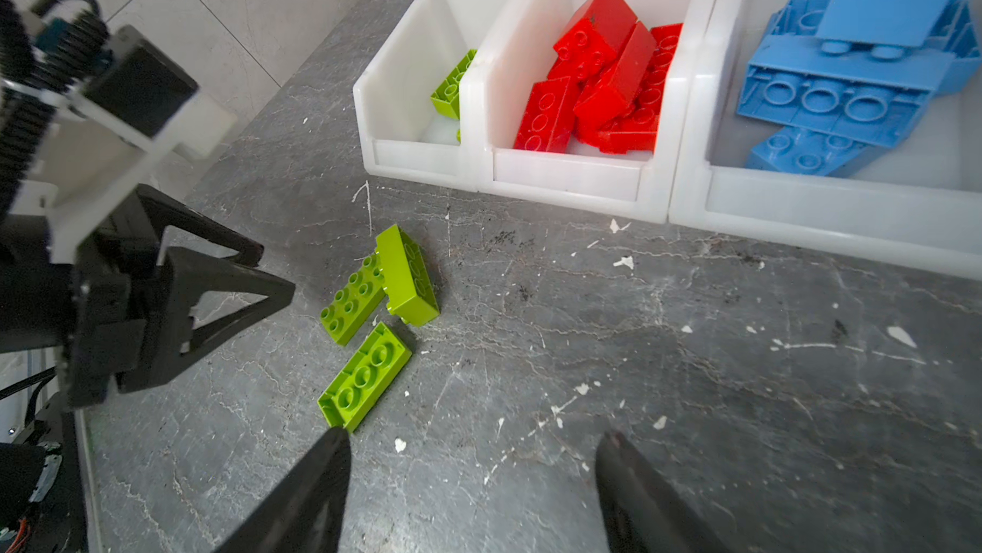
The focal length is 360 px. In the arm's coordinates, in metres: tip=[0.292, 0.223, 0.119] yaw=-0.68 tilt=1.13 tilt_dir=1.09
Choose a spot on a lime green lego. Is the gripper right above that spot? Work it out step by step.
Lime green lego: pixel (379, 360)
Where the gripper would land: (558, 475)
Error right in the image ≈ -0.110 m
Error up in the image ≈ 0.064 m
Image right, in the arm's axes = (cos(yaw), sin(yaw)) = (cos(-0.68), sin(-0.68)) = (0.778, -0.629)
Image up, in the arm's axes = (-sin(yaw), cos(yaw)) = (0.629, 0.778)
Move = error right × image right + error up × image up = -0.110 × (0.778, -0.629) + 0.064 × (0.629, 0.778) = (-0.045, 0.119) m
Goal = tip + move = (0.292, 0.223) + (-0.045, 0.119) = (0.247, 0.342) m
Distance to move = √((-0.045)² + 0.119²) = 0.127 m
Lined up (within 0.02 m)? 0.127 ≥ 0.02, so no
